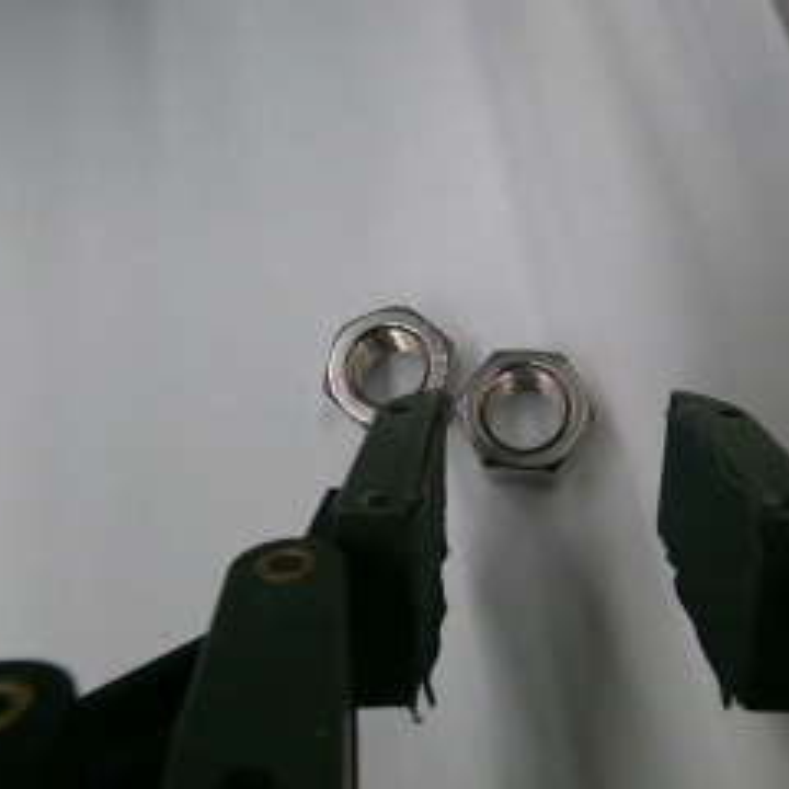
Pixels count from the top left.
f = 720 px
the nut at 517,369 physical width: 0.022 m
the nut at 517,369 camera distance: 0.127 m
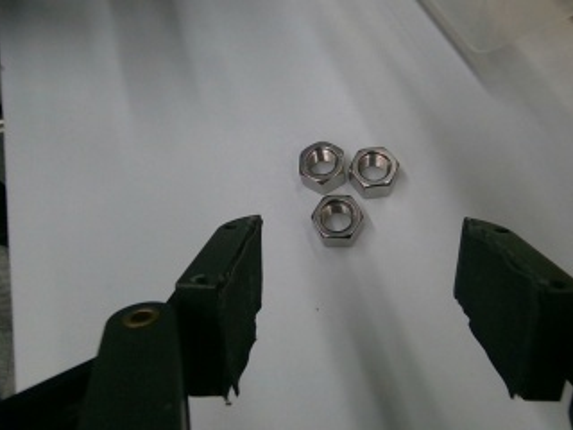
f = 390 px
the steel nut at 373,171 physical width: 0.022 m
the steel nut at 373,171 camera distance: 0.195 m
